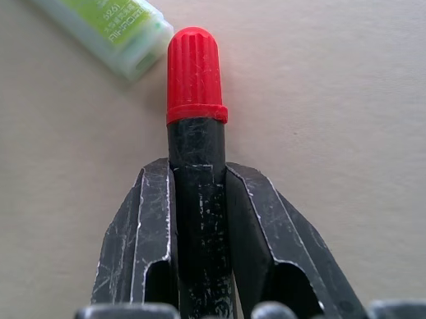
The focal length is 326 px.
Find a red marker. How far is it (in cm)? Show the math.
Location: (196, 77)
Edges: (194, 27), (203, 316)
Apparent span = √((203 - 194)² + (316 - 27)²) = 289 px
Actual span ≈ 7.8 cm
Depth = focal length · actual span / apparent span = 326 · 7.8 / 289 = 8.8 cm
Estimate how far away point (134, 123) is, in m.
0.110
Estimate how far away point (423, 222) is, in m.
0.092
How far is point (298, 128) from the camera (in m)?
0.103
